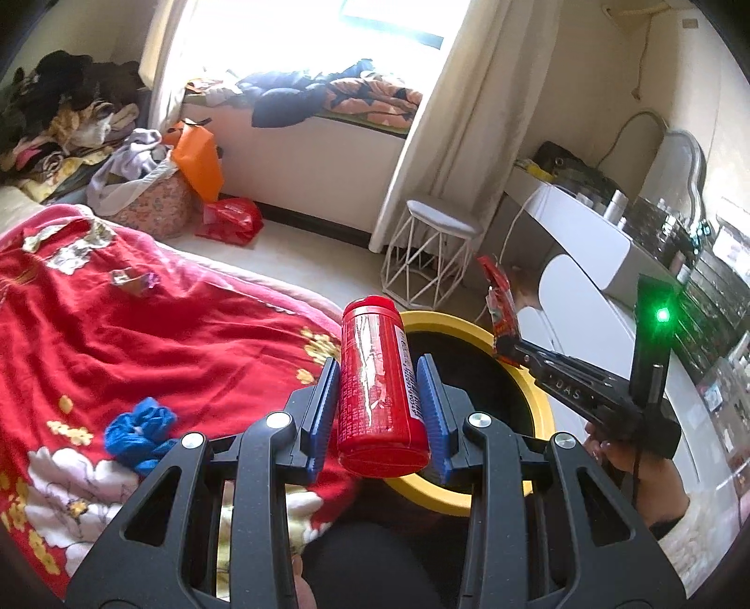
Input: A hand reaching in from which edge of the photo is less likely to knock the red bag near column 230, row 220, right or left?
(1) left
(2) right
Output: 2
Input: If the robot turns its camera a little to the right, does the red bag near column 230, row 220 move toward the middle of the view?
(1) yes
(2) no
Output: 2
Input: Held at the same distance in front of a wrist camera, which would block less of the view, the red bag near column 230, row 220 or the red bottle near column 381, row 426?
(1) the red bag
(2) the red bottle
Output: 2
